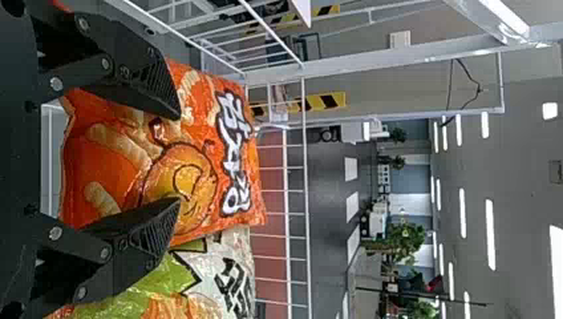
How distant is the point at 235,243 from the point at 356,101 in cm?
176.9

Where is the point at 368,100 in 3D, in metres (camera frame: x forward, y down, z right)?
(1.898, -0.383, 0.573)

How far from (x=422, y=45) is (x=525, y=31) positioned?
0.080m

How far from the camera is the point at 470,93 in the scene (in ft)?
5.491

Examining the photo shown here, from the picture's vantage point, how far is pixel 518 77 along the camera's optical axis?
5.239 feet

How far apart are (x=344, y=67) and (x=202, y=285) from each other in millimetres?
263

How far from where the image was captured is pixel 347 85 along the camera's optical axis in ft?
6.404

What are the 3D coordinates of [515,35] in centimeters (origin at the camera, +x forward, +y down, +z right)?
(24.7, -10.7, 20.3)

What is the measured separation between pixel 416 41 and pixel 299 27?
78.7cm

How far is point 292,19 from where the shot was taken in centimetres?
202.1

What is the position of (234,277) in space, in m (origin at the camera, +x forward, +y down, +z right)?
(0.284, 0.118, -0.047)

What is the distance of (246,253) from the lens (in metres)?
0.334

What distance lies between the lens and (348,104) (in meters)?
1.947

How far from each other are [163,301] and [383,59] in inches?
11.87

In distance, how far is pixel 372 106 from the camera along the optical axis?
6.199ft

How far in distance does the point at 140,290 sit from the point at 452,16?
2.118 metres

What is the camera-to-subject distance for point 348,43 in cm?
196.1

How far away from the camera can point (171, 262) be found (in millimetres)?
240
